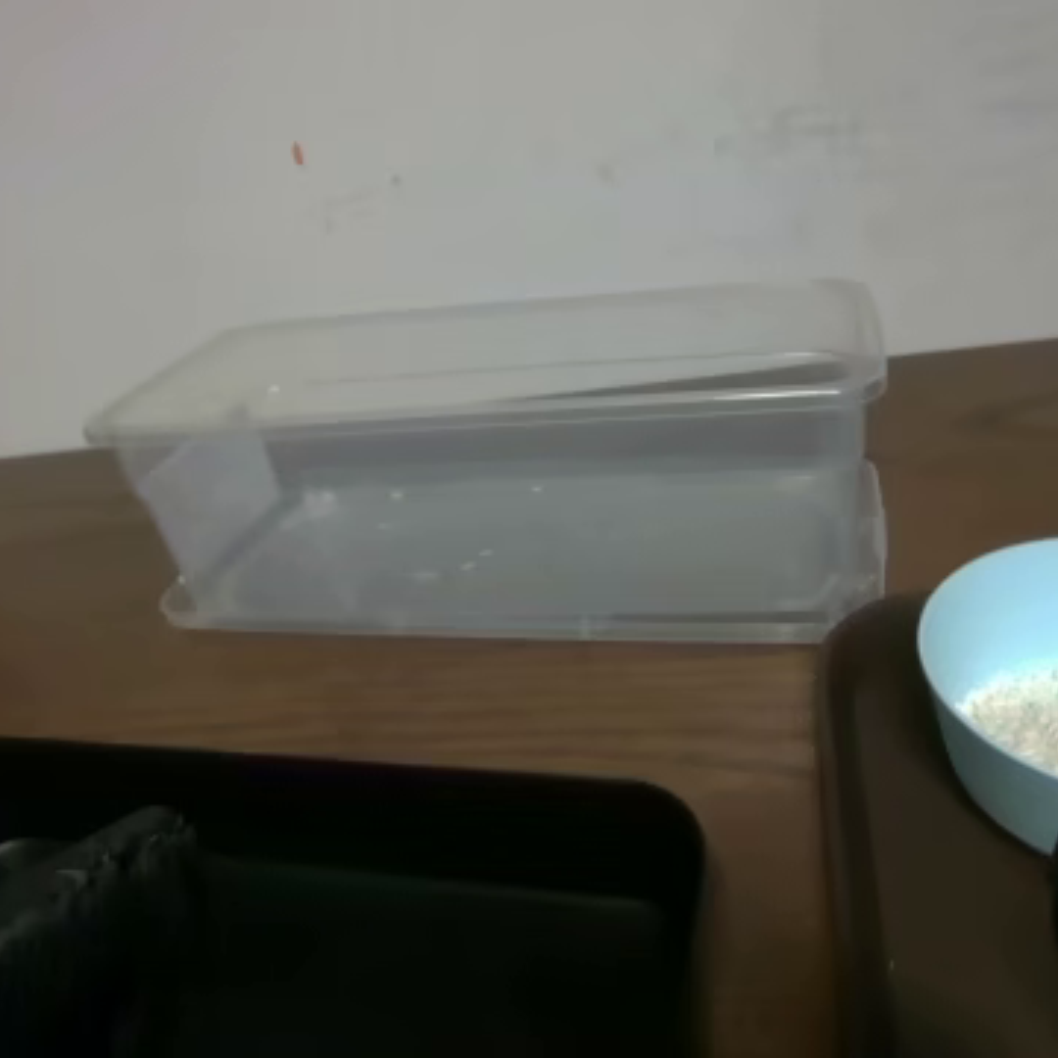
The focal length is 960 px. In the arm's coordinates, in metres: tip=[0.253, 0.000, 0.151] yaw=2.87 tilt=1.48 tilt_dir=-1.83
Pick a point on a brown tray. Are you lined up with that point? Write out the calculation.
Brown tray: at (950, 965)
Spot straight below the gripper: below the image
Error right in the image: about 0.069 m
Error up in the image: about 0.092 m
Image right, in the arm's axes = (cos(yaw), sin(yaw)) = (cos(2.87), sin(2.87)) = (-0.963, 0.268)
Image up, in the arm's axes = (-sin(yaw), cos(yaw)) = (-0.268, -0.963)
Move = error right * image right + error up * image up = 0.069 * (-0.963, 0.268) + 0.092 * (-0.268, -0.963) = (-0.091, -0.070) m
New position = tip + move = (0.253, 0.000) + (-0.091, -0.070) = (0.162, -0.070) m
Length of the move = sqrt((-0.091)^2 + (-0.070)^2) = 0.115 m
Lined up (within 0.02 m)? 0.115 >= 0.02, so no
